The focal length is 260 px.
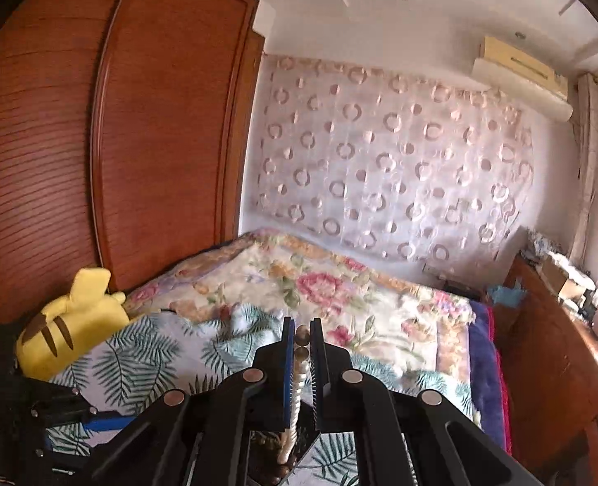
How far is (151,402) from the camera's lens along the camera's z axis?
0.273 meters

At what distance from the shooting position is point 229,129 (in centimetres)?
118.8

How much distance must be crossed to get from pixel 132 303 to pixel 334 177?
168.5 centimetres

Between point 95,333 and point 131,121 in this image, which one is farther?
point 131,121

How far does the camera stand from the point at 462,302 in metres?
1.149

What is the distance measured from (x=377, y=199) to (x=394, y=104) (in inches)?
30.28

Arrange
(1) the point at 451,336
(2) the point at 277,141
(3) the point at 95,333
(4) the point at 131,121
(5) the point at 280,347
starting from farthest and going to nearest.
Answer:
(2) the point at 277,141 → (1) the point at 451,336 → (4) the point at 131,121 → (3) the point at 95,333 → (5) the point at 280,347

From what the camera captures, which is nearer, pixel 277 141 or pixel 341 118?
pixel 341 118

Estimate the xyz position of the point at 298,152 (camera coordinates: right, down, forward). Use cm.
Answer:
(-0.8, -75.7, 204.2)

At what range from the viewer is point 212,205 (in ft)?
4.210

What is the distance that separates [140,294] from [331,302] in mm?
772

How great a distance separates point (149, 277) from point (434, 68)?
7.447 feet

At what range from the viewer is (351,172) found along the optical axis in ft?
6.297

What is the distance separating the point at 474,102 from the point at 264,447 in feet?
7.097

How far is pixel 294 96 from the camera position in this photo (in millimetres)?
1887

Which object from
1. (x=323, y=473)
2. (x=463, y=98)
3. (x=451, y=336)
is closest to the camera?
(x=323, y=473)

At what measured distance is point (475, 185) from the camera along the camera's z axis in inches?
60.04

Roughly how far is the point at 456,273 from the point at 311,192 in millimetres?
1377

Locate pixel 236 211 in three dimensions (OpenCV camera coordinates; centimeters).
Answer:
(-58.4, -29.6, 232.0)

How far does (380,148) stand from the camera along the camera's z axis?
5.810ft

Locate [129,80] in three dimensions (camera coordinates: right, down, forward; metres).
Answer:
(-0.576, -0.574, 0.593)

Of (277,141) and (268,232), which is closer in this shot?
(268,232)

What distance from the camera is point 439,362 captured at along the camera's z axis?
0.763 m
